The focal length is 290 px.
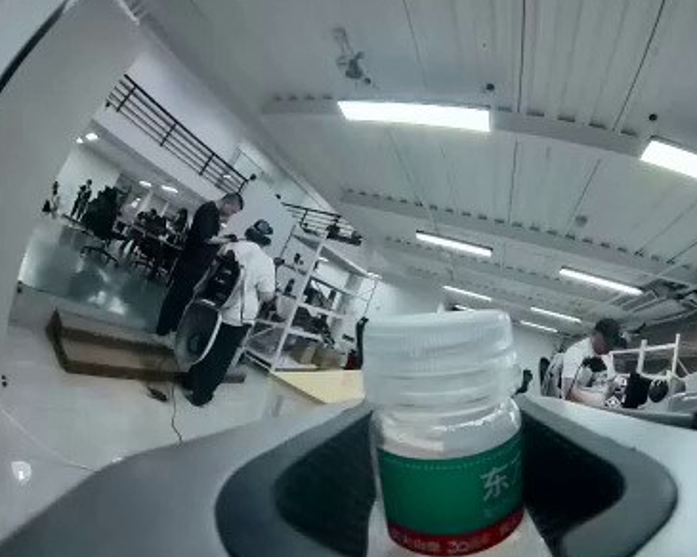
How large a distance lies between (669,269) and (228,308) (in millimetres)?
4789

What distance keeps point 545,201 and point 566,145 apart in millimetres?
1168

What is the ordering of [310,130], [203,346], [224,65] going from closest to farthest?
[203,346]
[224,65]
[310,130]

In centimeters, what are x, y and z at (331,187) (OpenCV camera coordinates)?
(-30.1, -138.7, 442.7)

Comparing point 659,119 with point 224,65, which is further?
point 224,65

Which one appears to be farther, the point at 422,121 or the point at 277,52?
the point at 277,52

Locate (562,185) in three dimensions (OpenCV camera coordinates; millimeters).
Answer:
(2003, -903, 2150)

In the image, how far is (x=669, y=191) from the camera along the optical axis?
138.5cm

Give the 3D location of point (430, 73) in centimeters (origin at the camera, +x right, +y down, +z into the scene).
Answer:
(52.0, -153.5, 178.5)

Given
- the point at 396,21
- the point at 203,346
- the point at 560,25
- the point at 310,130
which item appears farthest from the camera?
the point at 310,130

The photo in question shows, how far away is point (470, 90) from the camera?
1744 millimetres

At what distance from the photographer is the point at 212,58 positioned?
2425 millimetres

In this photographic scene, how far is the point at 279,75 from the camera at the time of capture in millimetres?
2546

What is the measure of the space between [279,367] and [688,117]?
4.80 m

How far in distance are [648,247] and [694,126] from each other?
195.8cm

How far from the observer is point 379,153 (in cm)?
318.8

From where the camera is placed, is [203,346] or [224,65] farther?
[224,65]

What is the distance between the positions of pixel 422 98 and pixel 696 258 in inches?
144.66

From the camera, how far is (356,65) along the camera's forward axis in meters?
1.62

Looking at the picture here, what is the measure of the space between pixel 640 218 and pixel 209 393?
4335 mm

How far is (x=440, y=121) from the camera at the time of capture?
1737 mm

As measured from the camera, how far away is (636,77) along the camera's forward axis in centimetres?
88.7

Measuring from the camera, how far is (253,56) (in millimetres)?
2411
